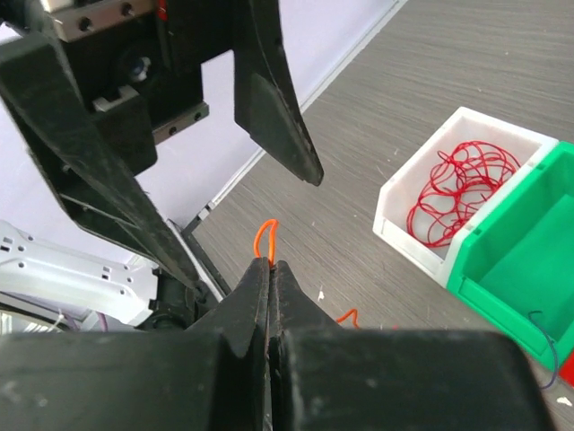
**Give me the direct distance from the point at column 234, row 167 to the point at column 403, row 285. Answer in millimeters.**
They're about 491 millimeters apart.

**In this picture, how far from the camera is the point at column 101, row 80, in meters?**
Close to 0.181 meters.

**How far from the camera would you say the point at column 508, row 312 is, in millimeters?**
Close to 367 millimeters.

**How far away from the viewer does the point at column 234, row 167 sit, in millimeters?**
Close to 853 millimeters.

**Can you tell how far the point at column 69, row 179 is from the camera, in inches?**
That's 7.1 inches.

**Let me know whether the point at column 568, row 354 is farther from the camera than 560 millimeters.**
Nope

